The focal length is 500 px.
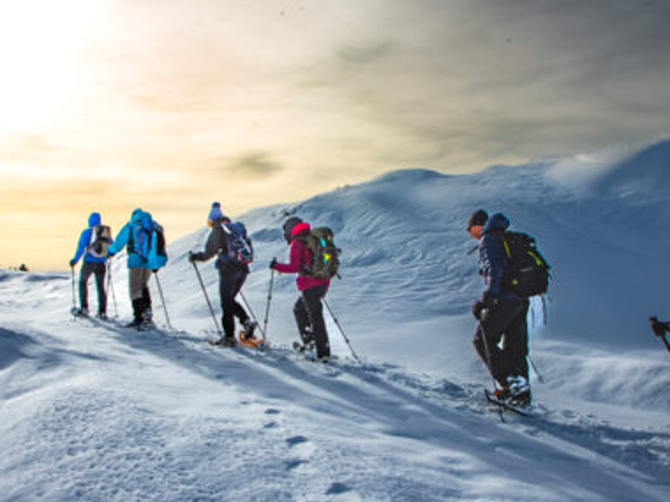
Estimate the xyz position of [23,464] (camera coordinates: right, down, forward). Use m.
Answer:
(-1.91, 1.31, 2.83)

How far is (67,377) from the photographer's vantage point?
4798mm

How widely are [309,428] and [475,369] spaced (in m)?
5.49

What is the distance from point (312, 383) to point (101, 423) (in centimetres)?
311

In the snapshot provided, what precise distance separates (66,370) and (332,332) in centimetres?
671

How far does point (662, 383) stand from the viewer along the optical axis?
285 inches

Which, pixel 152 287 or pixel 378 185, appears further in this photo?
pixel 378 185

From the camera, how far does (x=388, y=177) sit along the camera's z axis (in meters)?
27.3

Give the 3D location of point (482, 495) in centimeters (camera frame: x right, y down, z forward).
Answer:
(89, 150, 303)

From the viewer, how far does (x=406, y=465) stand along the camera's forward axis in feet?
11.1

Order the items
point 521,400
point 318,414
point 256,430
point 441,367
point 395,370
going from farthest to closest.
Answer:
point 441,367, point 395,370, point 521,400, point 318,414, point 256,430

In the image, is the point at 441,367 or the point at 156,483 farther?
the point at 441,367

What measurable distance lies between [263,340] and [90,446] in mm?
5544

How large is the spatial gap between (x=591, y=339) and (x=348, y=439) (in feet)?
27.5

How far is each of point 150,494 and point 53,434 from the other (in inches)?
47.4

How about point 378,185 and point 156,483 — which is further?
point 378,185

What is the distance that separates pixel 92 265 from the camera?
10664 millimetres

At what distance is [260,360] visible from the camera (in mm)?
7443

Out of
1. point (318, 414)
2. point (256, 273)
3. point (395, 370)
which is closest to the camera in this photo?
point (318, 414)

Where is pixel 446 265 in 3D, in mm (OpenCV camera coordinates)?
(3234, 457, 14943)

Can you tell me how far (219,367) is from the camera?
6550 mm

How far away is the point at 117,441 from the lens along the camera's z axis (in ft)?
10.4

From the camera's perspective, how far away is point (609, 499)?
3.44 meters
